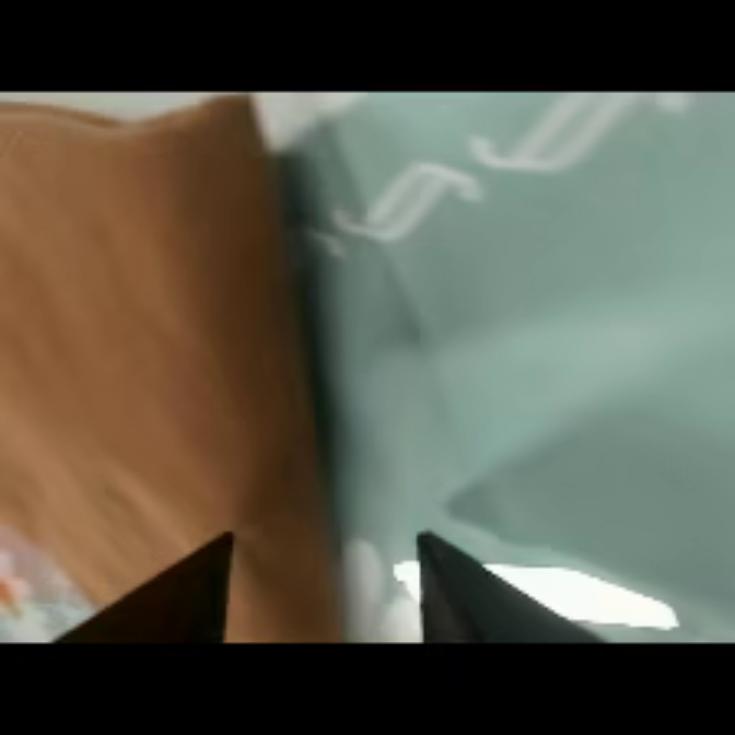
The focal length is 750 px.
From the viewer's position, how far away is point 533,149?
12.2cm

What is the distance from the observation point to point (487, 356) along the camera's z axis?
0.480 ft

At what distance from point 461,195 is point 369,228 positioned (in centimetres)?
2.3

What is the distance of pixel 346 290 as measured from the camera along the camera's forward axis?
6.47 inches

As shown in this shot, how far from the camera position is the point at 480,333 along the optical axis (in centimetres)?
14.5

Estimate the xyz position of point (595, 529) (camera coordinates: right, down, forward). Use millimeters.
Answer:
(54, 24, 147)

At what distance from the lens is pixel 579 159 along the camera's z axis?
0.12 meters

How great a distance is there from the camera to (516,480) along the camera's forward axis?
0.15 metres

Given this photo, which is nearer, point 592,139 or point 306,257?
point 592,139

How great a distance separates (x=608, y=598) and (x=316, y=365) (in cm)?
8.2

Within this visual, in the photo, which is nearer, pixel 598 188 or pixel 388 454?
pixel 598 188

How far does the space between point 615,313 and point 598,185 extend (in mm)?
21

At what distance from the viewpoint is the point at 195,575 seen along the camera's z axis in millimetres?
162

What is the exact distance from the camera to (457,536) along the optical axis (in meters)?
0.17

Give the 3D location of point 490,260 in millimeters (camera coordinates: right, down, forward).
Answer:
(31, -27, 137)

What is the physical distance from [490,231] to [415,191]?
0.02 meters

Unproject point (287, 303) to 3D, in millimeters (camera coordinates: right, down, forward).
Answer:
(-7, -24, 170)

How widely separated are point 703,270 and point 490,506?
0.07 meters

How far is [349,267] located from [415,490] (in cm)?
5.4

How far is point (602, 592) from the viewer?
152 mm
